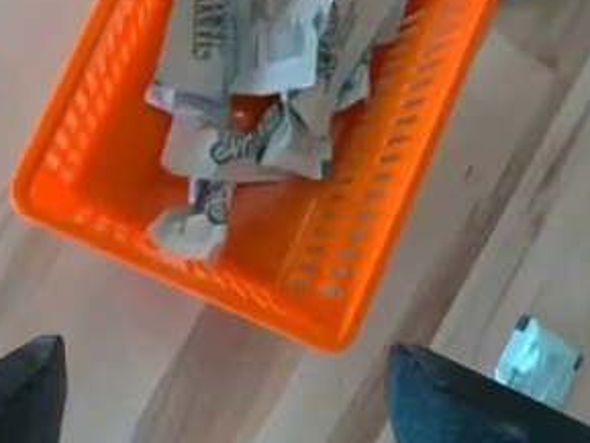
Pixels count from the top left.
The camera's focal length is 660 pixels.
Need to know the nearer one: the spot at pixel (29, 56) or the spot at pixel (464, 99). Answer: the spot at pixel (29, 56)
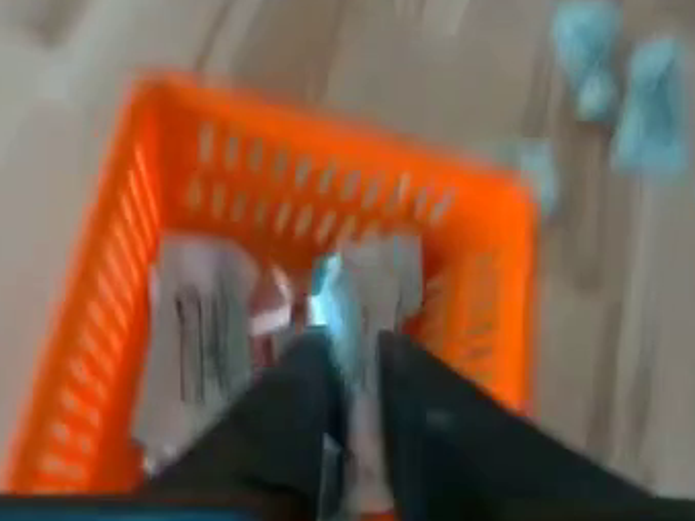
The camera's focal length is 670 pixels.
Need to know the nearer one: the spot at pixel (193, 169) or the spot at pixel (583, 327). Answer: the spot at pixel (193, 169)
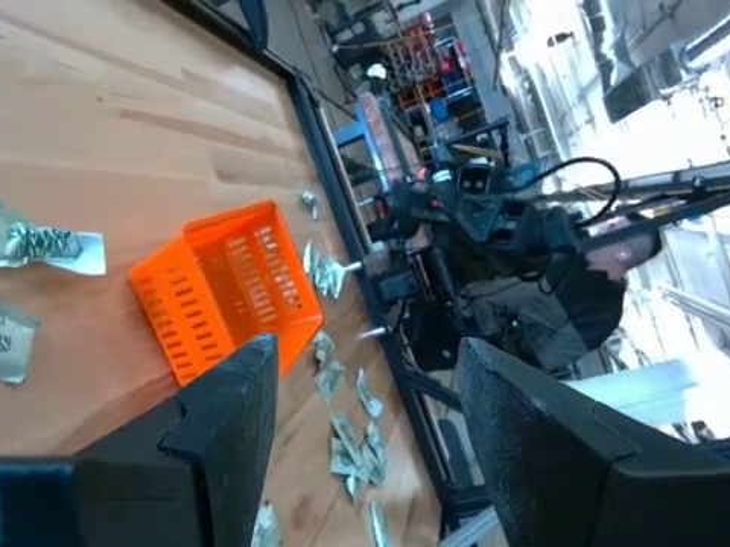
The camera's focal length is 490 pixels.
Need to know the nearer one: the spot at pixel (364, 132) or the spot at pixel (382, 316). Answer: the spot at pixel (382, 316)
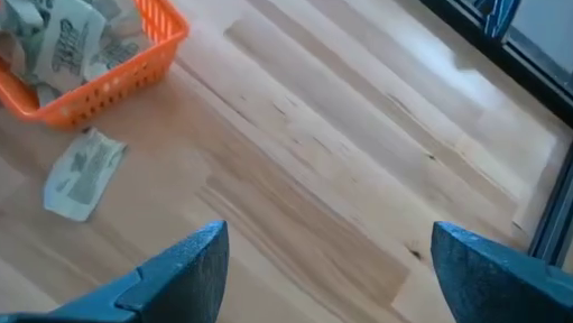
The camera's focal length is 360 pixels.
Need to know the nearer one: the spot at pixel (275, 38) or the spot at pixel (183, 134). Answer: the spot at pixel (183, 134)
